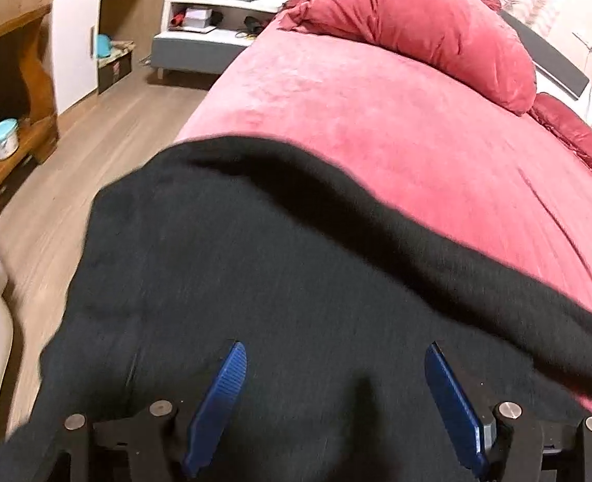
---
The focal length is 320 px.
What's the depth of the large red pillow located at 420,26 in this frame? 0.71 meters
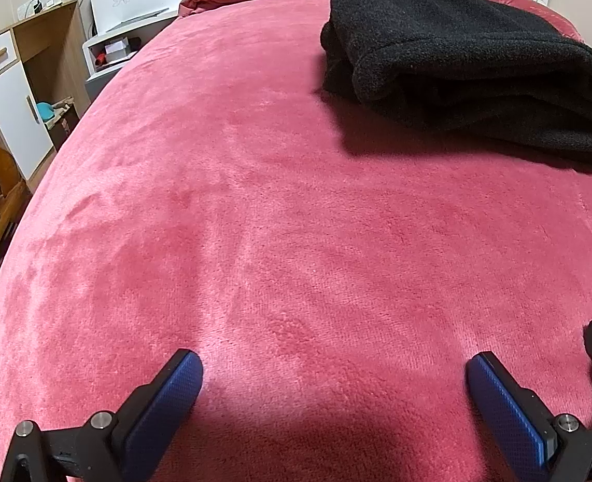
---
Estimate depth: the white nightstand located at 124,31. 1.20 meters
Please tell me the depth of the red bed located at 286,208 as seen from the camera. 0.16 meters
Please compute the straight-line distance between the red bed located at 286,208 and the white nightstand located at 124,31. 1.72 meters
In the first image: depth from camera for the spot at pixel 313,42 0.66 meters
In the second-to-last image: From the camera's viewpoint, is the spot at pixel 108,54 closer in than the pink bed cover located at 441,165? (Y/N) N
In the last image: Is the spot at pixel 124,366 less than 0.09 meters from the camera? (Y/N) N
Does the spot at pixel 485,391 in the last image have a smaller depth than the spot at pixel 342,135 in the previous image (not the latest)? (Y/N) Y
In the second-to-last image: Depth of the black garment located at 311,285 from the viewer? 0.18 meters
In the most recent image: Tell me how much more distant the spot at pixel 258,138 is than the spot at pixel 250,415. 0.11 meters
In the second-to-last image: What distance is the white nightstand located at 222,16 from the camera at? 1.31 meters
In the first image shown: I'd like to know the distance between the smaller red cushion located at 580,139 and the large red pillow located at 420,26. 0.89 meters
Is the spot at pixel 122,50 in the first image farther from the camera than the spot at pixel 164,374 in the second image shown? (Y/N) Y
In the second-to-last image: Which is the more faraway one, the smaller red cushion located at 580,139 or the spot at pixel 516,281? the smaller red cushion located at 580,139
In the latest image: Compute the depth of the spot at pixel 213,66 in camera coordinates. 0.32 meters
